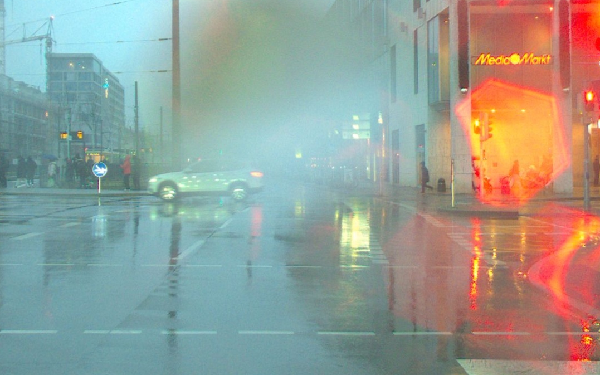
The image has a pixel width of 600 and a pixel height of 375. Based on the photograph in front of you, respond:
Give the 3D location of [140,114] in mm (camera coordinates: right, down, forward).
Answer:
(-7006, -3059, 39340)

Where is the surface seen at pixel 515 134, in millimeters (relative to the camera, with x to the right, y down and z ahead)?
(12348, -2896, 51563)

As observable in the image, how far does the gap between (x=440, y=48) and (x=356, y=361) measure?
769 inches

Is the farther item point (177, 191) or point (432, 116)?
point (432, 116)

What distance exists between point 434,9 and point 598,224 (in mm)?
39816

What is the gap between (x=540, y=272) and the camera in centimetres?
1214

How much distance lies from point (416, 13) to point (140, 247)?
2368cm

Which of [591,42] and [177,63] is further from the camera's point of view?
[177,63]

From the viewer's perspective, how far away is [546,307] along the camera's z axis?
36.1ft

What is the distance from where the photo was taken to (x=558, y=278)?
11682mm

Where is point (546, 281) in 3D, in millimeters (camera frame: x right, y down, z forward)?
(3131, 1134, 11510)

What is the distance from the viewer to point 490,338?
25.9 feet

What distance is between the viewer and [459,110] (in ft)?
149

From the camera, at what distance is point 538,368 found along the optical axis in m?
6.79

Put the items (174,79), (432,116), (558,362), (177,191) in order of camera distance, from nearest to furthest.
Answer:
(558,362) → (177,191) → (174,79) → (432,116)

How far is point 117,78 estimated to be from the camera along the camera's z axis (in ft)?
128

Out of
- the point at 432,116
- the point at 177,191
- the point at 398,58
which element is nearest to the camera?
the point at 177,191

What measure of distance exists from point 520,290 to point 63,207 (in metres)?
30.6

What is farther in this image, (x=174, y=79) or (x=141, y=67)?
(x=174, y=79)

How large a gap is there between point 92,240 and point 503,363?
3369 centimetres

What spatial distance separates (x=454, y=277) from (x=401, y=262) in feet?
36.6

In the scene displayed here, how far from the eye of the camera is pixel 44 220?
126 ft

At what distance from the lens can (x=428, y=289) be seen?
5150 centimetres
